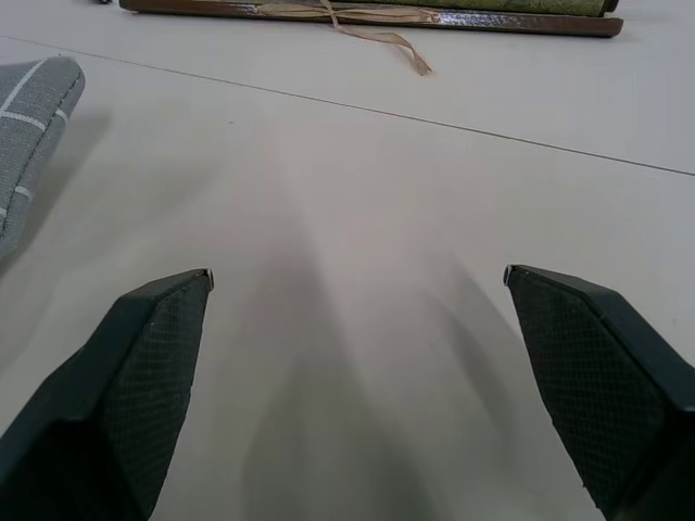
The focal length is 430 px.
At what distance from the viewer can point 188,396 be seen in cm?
8.4

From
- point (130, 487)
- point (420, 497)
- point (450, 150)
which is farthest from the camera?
point (450, 150)

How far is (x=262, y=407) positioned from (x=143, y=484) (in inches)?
1.58

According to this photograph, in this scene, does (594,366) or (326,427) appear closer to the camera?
(594,366)

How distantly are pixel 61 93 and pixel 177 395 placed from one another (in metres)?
0.139

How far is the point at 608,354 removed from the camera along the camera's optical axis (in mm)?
66

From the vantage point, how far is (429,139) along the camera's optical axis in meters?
0.189

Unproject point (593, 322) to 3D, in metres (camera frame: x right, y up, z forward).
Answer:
(0.041, -0.010, 0.069)

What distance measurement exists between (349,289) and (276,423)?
46 millimetres

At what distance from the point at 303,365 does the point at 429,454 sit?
38 millimetres

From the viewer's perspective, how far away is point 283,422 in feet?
0.332

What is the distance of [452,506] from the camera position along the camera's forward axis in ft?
0.278

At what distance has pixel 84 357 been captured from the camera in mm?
62

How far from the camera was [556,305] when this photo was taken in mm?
81

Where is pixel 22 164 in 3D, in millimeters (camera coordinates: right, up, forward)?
(-102, 30, 136)

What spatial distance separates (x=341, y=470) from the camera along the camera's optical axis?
0.304ft

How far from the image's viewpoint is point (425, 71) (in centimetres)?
24.3

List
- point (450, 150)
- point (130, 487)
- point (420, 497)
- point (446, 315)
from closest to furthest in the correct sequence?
point (130, 487) → point (420, 497) → point (446, 315) → point (450, 150)

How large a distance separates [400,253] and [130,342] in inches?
3.64

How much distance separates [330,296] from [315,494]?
55mm

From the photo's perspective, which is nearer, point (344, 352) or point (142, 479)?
point (142, 479)

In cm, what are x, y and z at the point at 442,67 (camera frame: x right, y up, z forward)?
(5.9, 11.1, 24.8)

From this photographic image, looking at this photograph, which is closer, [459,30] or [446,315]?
[446,315]
